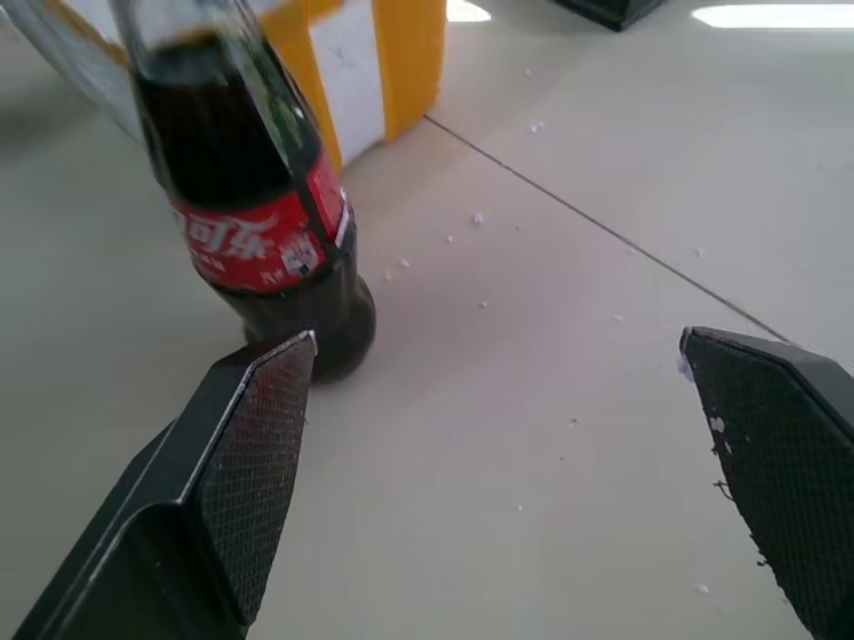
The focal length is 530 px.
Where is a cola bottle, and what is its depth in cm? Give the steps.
Position in the image: (247, 176)
Endpoints: (173, 211), (323, 148)
Span in the image = √((323 - 173)² + (211 - 148)²) = 163 px
Real span ≈ 4.9 cm
Distance from the camera = focal length · real span / span in the image = 530 · 4.9 / 163 = 15.9 cm
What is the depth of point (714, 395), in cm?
9.1
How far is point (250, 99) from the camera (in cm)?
13.9
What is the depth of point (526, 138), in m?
0.330
